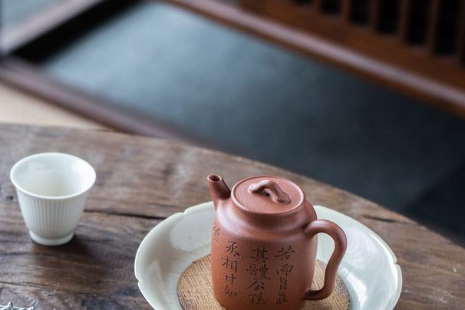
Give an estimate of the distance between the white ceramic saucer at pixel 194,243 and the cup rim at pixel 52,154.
12 cm
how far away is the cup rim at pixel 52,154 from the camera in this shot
85 cm
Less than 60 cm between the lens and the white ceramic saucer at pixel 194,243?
no
